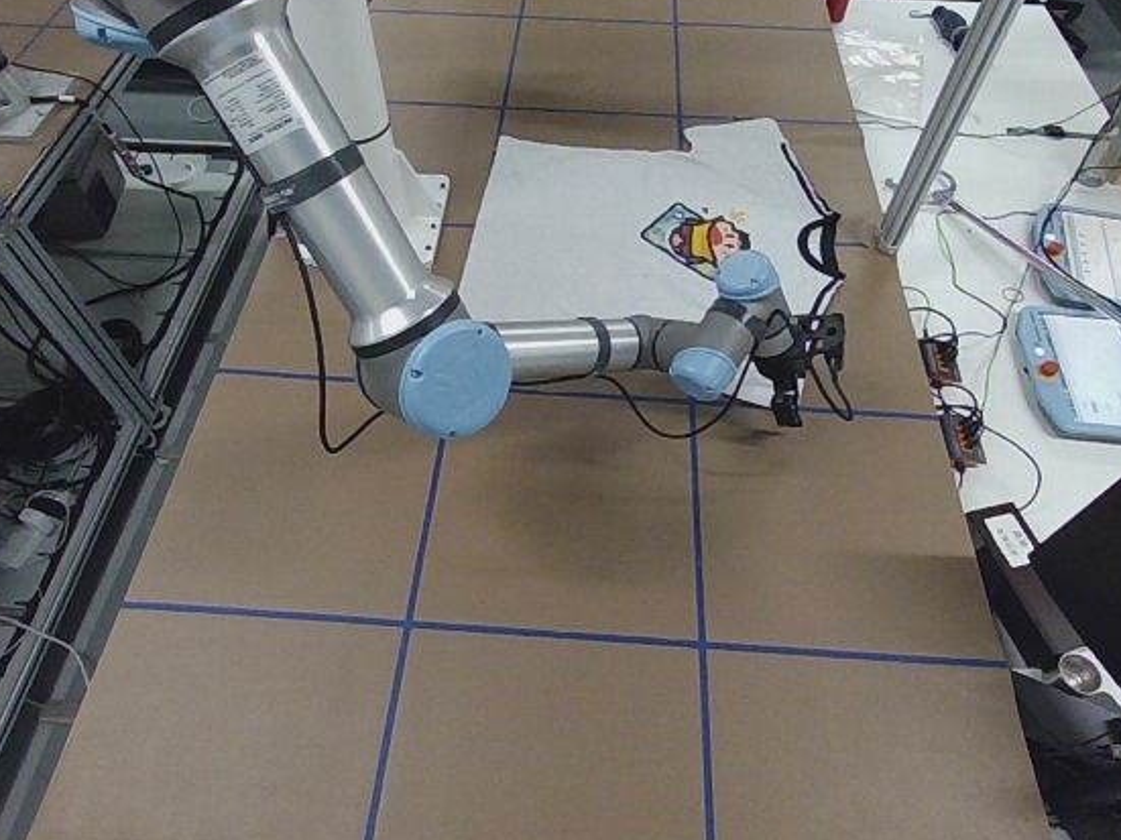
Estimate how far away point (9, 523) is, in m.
1.884
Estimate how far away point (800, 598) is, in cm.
104.7
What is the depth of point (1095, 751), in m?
0.988
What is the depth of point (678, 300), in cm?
136.8
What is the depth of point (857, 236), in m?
1.467
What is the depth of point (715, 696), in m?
0.971
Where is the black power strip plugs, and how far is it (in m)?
(963, 432), 1.287 m
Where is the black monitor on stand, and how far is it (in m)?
(1111, 727), 0.992 m
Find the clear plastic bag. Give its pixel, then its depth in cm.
(892, 76), 196.7 cm
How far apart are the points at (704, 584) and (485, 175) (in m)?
0.972
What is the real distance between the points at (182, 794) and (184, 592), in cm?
26.3
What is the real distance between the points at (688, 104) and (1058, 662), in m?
1.316
